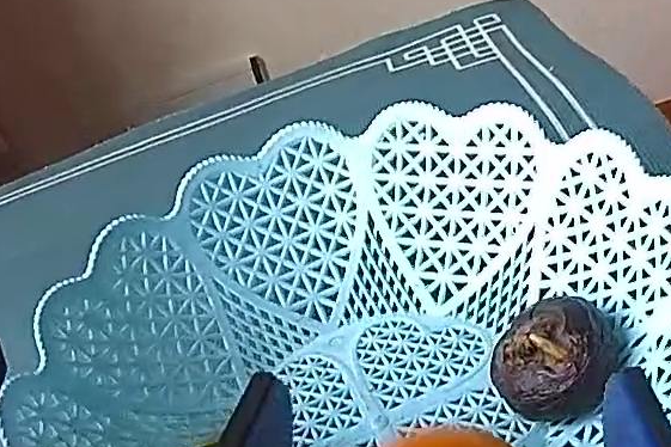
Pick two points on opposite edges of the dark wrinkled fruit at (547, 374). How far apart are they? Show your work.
Physical size ≈ 3.8 cm
Opposite edges: (530, 420), (576, 298)
Size in pixels = √((576 - 530)² + (420 - 298)²) = 130 px
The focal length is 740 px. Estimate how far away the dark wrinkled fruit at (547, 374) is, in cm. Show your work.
Distance from the camera = focal length × physical size / size in pixels = 740 × 3.8 / 130 = 21.6 cm
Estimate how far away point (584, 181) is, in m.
0.248
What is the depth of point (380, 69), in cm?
49.6
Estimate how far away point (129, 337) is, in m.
0.245
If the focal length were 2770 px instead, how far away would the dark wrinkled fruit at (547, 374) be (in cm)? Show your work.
Distance from the camera = focal length × physical size / size in pixels = 2770 × 3.8 / 130 = 81.0 cm
